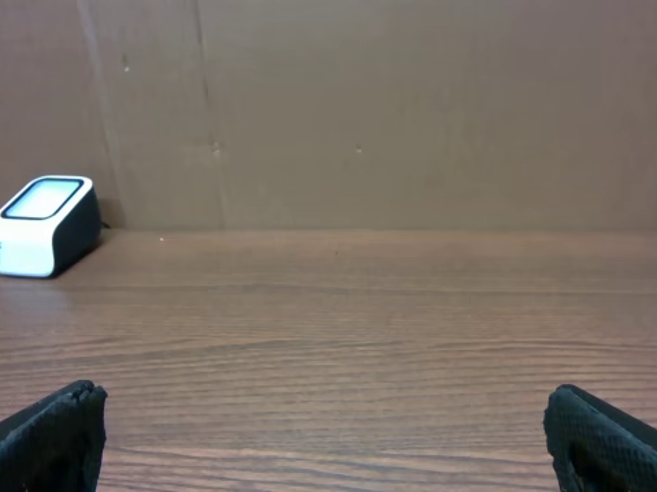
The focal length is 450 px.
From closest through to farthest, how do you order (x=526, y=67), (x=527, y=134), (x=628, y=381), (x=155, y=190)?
1. (x=628, y=381)
2. (x=526, y=67)
3. (x=527, y=134)
4. (x=155, y=190)

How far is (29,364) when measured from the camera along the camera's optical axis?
387mm

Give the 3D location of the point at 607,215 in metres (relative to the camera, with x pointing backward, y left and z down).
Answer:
(-0.617, -0.394, -0.044)

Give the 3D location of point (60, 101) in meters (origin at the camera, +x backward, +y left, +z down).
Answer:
(-0.583, 0.351, -0.190)

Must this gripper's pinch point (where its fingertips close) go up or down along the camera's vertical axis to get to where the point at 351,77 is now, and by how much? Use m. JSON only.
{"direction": "up", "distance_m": 0.246}

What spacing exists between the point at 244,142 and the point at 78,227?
0.23 meters

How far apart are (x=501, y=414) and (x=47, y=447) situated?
1.044 ft

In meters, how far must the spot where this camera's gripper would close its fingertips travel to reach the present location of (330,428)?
0.24

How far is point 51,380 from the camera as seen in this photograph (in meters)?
0.37

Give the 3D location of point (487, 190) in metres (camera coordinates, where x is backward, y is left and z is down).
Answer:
(-0.609, -0.221, -0.077)

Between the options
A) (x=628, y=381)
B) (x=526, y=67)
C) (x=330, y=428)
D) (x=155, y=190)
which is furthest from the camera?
(x=155, y=190)

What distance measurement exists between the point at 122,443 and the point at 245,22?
18.30 inches

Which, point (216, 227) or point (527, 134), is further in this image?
point (216, 227)

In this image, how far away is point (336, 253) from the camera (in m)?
0.57

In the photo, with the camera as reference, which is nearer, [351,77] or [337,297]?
[337,297]

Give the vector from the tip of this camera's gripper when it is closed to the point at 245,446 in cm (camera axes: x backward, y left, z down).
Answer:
(-21.1, 5.8, 10.4)

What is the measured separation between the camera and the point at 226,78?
1.839 feet

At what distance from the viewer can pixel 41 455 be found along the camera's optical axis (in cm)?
7.5

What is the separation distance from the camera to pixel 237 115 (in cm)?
58.0

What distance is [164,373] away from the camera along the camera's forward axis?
1.227 ft

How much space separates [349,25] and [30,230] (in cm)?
43.9

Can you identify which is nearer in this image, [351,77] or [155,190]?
[351,77]

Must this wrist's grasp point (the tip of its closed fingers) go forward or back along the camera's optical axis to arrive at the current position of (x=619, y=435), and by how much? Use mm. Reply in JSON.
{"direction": "back", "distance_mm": 23}

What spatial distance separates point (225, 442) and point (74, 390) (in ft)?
0.82

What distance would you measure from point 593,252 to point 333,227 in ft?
1.14

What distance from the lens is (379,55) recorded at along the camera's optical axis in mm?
540

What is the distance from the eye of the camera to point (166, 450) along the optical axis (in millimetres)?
304
